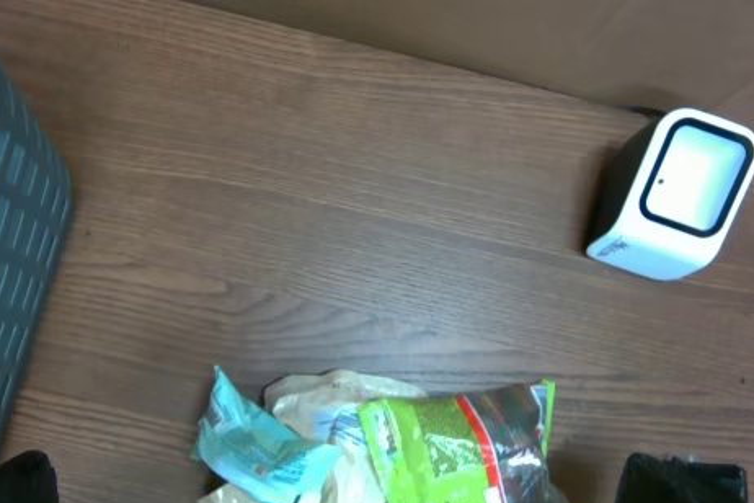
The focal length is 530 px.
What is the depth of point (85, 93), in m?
0.48
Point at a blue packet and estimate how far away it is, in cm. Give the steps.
Pixel: (278, 464)
Endpoints: (203, 418), (319, 496)
Size in the image = sqrt((319 - 203)**2 + (496 - 418)**2) = 140 px
Real size ~ 10.2 cm
Distance from the camera = focal length * real size / size in the image = 530 * 10.2 / 140 = 38.6 cm
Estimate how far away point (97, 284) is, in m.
0.45
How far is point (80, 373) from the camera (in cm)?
44.1
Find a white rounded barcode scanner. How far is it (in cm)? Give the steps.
Pixel: (679, 173)
Endpoints: (637, 273), (706, 112)
Size in the image = sqrt((706 - 637)**2 + (273 - 112)**2) = 175 px
Real size ~ 13.9 cm
Distance from the camera = focal length * real size / size in the image = 530 * 13.9 / 175 = 42.1 cm
